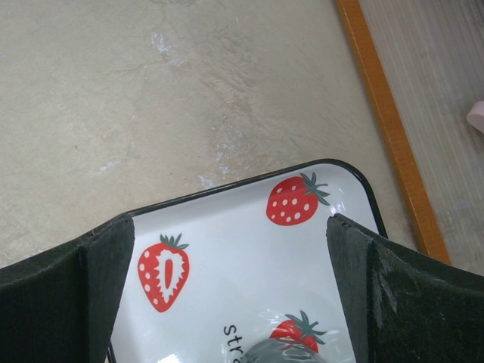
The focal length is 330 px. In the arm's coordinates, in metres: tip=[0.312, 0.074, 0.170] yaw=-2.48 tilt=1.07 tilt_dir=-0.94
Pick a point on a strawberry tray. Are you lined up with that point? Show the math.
Strawberry tray: at (231, 283)
Spot straight below the gripper: (222, 233)
Error right in the image ≈ 0.008 m
Error up in the image ≈ -0.045 m
Image right, in the arm's axes = (cos(yaw), sin(yaw)) = (cos(-2.48), sin(-2.48)) = (-0.789, -0.614)
Image up, in the arm's axes = (-sin(yaw), cos(yaw)) = (0.614, -0.789)
Move = error right × image right + error up × image up = 0.008 × (-0.789, -0.614) + (-0.045) × (0.614, -0.789) = (-0.034, 0.031) m
New position = tip + move = (0.312, 0.074) + (-0.034, 0.031) = (0.278, 0.105) m
Distance to move = √((-0.034)² + 0.031²) = 0.046 m
Lined up (within 0.02 m)? 0.046 ≥ 0.02, so no
